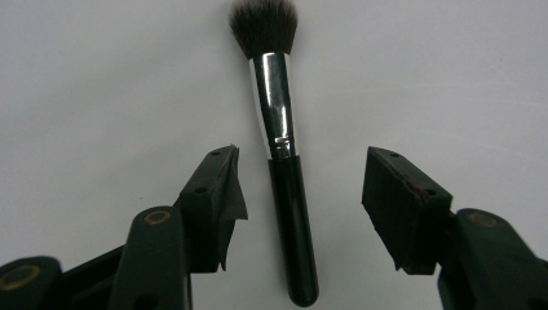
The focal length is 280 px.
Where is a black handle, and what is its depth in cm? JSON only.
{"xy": [286, 175], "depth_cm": 13.8}
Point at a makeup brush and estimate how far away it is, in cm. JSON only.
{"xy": [263, 18], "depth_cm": 13.0}
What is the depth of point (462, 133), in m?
0.154
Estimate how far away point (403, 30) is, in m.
0.152
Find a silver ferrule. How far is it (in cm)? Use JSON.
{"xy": [269, 65], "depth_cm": 13.5}
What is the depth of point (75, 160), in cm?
15.2
